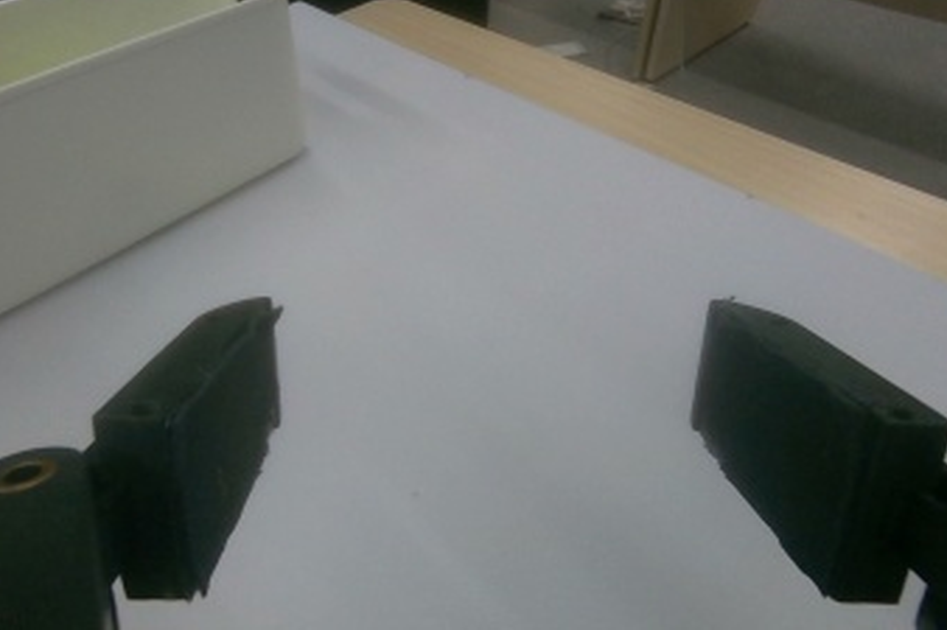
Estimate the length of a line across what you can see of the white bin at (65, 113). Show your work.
Actual size: about 13.4 cm
Edge pixels: (7, 1), (86, 264)
Size in the image = sqrt((86 - 7)^2 + (264 - 1)^2) = 275 px
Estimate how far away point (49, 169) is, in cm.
25.5
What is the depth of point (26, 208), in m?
0.257
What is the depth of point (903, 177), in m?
1.399
